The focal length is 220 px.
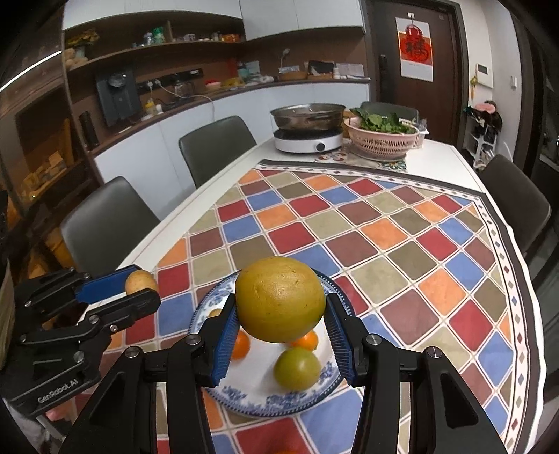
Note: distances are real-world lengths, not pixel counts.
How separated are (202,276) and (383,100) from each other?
7.273 ft

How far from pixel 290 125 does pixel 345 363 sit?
2.325 ft

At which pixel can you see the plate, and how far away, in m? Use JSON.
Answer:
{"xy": [273, 401], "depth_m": 0.184}

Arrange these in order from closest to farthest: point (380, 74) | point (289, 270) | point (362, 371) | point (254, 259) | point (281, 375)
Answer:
1. point (362, 371)
2. point (289, 270)
3. point (281, 375)
4. point (254, 259)
5. point (380, 74)

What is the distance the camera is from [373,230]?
0.372 metres

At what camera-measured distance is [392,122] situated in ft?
1.949

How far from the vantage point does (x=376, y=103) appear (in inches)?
38.53

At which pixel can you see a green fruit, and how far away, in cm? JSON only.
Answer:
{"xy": [297, 368], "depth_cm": 17.9}

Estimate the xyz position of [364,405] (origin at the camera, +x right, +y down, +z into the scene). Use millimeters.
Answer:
(24, 49, 47)

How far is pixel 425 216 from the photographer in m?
0.380

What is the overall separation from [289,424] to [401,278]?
0.250 m

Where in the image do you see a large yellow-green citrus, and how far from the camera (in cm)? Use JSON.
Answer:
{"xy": [280, 298], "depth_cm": 9.8}

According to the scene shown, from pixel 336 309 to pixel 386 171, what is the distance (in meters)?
0.565

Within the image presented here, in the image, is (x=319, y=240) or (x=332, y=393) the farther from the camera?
(x=319, y=240)

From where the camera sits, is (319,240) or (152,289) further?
(319,240)

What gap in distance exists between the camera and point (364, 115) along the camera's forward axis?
622mm

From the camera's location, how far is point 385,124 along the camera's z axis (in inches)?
23.70

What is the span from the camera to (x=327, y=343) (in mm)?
233

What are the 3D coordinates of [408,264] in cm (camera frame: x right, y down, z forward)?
(20.2, 3.8, 30.3)

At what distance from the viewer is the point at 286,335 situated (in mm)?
101
